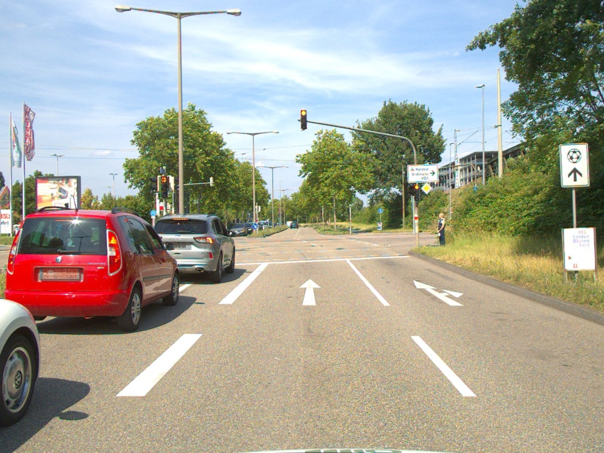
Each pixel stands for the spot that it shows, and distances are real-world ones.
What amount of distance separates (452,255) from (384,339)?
14.6 meters

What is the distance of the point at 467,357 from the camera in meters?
6.90

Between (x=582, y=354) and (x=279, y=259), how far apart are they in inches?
683

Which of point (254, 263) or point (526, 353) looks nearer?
point (526, 353)

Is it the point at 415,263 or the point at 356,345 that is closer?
the point at 356,345

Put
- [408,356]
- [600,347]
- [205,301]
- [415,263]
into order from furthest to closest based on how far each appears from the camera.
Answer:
1. [415,263]
2. [205,301]
3. [600,347]
4. [408,356]

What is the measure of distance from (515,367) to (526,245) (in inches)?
686

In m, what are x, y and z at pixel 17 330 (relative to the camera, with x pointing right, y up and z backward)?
(-2.09, -0.73, -4.55)

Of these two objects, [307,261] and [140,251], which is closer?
[140,251]

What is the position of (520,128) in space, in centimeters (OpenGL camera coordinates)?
(674, 290, -1862)

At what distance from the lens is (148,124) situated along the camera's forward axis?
64.5 metres

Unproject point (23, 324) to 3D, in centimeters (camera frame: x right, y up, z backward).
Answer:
(-208, -69, -461)

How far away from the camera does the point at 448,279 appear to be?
53.5 feet

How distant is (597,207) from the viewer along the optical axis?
22.7 meters

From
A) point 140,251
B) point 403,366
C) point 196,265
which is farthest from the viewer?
point 196,265

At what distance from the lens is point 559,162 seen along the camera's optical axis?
13.2 m

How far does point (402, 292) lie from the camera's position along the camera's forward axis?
1316cm

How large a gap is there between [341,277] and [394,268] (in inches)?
135

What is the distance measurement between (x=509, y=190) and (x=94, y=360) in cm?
3014

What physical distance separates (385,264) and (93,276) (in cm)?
1432

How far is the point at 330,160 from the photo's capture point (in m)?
76.8

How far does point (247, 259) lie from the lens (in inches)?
945

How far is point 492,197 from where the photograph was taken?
33.7 m
